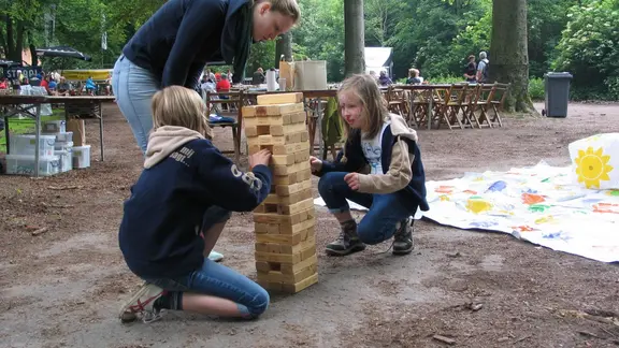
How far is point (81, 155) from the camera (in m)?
8.664
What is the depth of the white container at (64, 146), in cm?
831.2
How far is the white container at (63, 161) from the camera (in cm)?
828.1
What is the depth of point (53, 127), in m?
8.469
